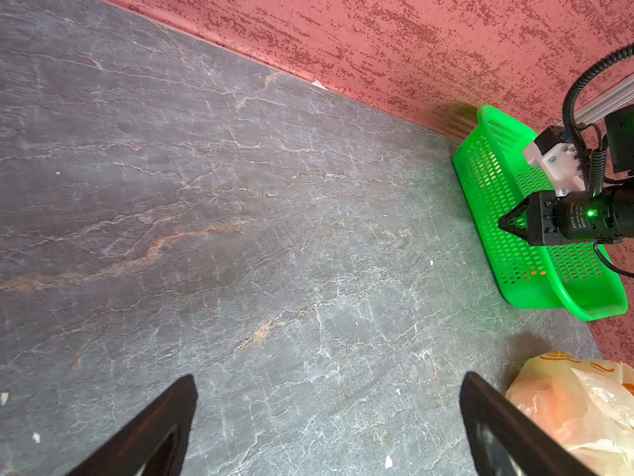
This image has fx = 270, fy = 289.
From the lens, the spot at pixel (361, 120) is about 45.1 centimeters away.
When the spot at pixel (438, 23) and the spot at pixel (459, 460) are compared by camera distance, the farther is the spot at pixel (438, 23).
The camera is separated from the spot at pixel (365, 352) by 28.8 centimeters.
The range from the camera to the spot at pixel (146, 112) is 28.0 centimeters.
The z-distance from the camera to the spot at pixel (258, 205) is 29.8 centimeters.
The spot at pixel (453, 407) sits 31.3 centimeters from the camera.
